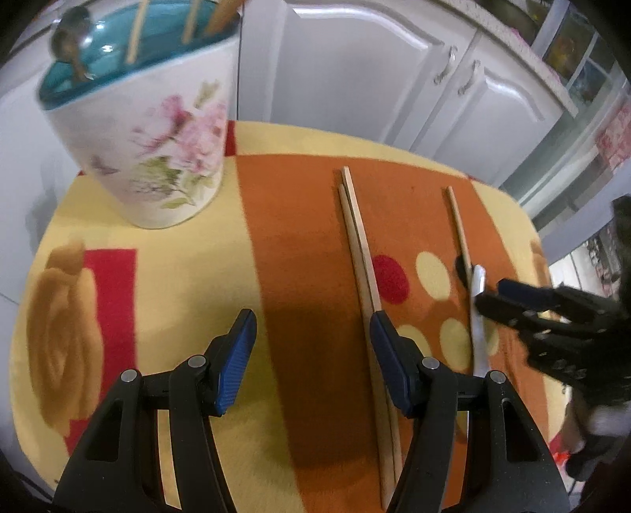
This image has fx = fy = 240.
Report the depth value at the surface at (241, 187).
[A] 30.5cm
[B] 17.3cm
[B]
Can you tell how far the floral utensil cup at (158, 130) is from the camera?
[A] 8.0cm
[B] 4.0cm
[A]
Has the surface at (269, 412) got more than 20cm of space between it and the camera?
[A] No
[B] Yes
[A]
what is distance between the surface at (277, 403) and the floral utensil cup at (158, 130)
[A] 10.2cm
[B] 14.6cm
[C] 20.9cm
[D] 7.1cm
[B]
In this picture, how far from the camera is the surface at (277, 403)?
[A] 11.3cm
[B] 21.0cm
[A]
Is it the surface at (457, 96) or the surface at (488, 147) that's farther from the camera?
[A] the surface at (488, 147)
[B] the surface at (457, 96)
[A]
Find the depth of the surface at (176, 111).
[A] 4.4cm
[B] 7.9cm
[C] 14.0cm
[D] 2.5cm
[B]
